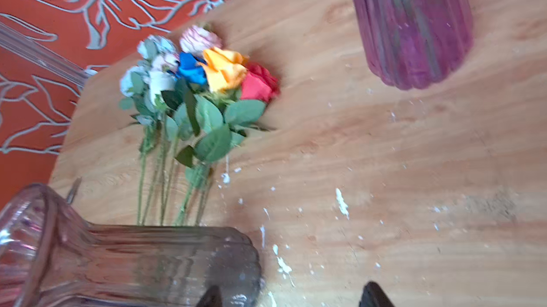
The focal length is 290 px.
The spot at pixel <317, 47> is 0.0 cm above the table.
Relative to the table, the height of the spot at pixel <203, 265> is 8.3 cm.
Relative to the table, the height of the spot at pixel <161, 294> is 11.7 cm.
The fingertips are 20.1 cm off the table.
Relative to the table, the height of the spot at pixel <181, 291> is 10.1 cm.
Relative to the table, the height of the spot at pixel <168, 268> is 11.7 cm.
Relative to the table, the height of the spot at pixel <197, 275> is 8.8 cm.
